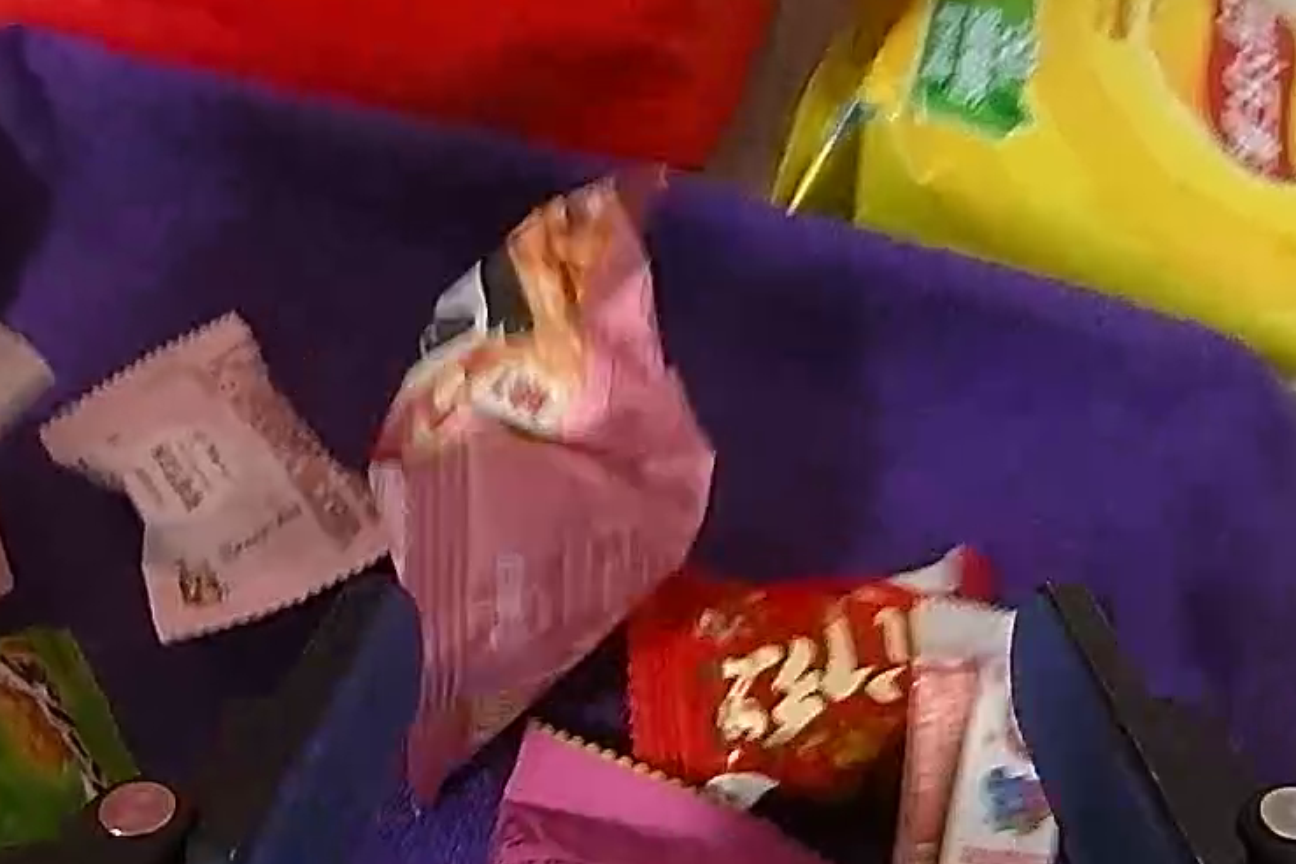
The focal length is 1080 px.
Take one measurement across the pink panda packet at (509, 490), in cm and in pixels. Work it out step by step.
Physical span ≈ 5.5 cm
Edge pixels: (378, 509), (713, 462)
Span in the image = √((713 − 378)² + (509 − 462)²) = 338 px
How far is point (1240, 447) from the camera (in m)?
0.194
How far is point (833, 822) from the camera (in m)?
0.164
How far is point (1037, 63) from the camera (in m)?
0.234
